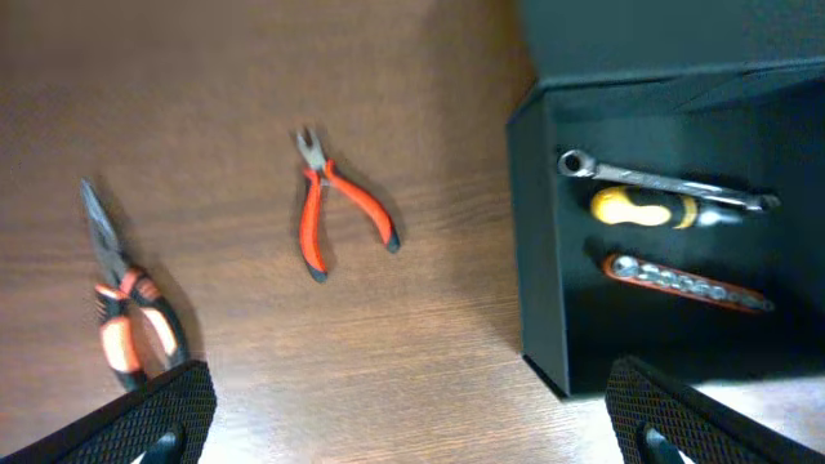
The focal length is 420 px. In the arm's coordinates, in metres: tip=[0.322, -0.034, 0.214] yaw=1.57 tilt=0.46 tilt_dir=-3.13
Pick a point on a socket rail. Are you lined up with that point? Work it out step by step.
Socket rail: at (683, 284)
Going straight down, the gripper lands at: (412, 279)
Offset right in the picture ≈ 0.194 m
Offset up in the picture ≈ 0.001 m
Picture right, in the arm's axes = (cos(yaw), sin(yaw)) = (cos(1.57), sin(1.57)) = (0.001, 1.000)
Picture up, in the arm's axes = (-sin(yaw), cos(yaw)) = (-1.000, 0.001)
Move = offset right × picture right + offset up × picture up = 0.194 × (0.001, 1.000) + 0.001 × (-1.000, 0.001) = (-0.001, 0.194) m
Target = tip + move = (0.322, -0.034) + (-0.001, 0.194) = (0.321, 0.160) m
Distance to move = √((-0.001)² + 0.194²) = 0.194 m
Lined up (within 0.02 m)? 0.194 ≥ 0.02, so no
